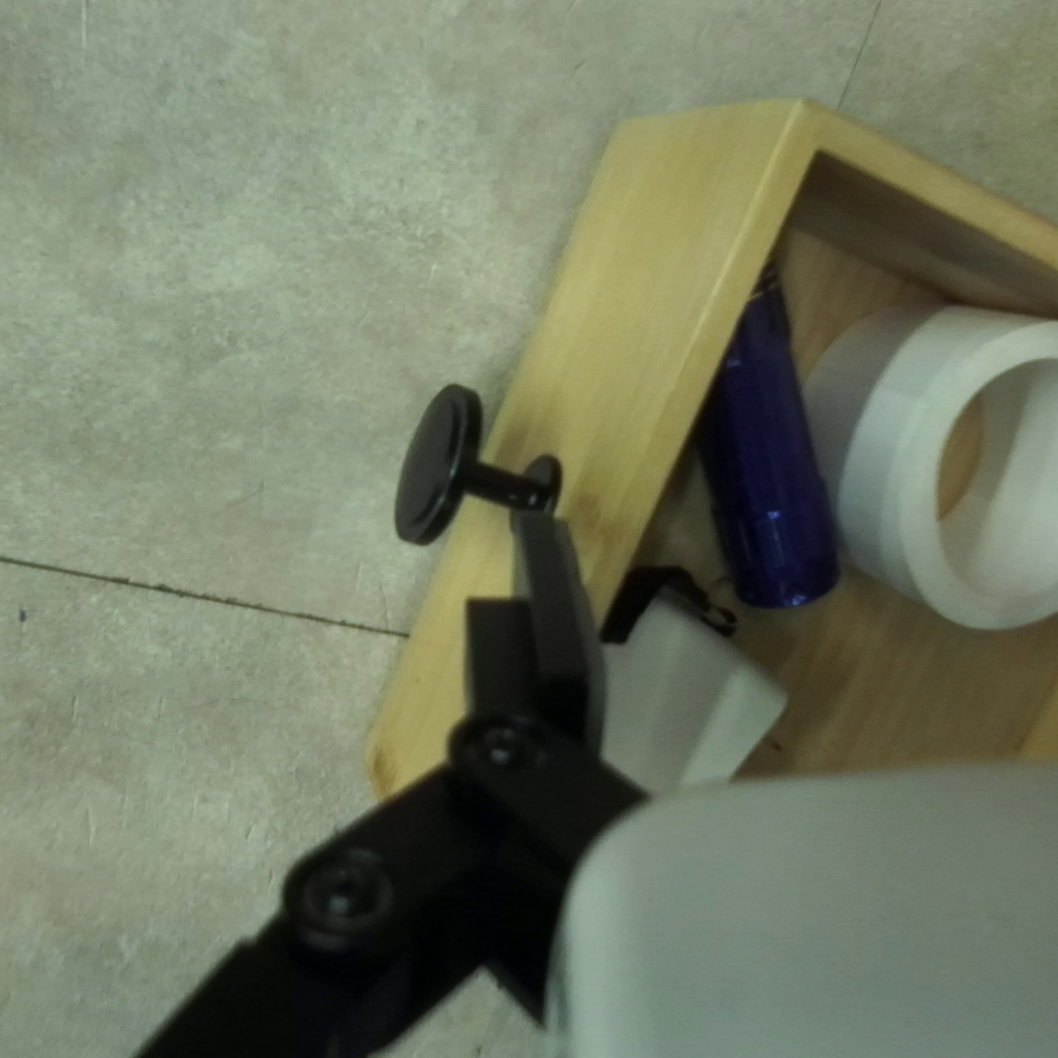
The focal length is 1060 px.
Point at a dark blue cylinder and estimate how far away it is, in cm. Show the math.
Location: (752, 437)
Edge pixels: (700, 455), (808, 431)
Size in pixels = sqrt((808 - 700)^2 + (455 - 431)^2) = 111 px
Real size: about 2.2 cm
Depth = focal length * real size / size in pixels = 1060 * 2.2 / 111 = 21.0 cm
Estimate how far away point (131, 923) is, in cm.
25.5
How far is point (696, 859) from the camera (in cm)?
7.5
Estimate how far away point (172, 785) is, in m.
0.25
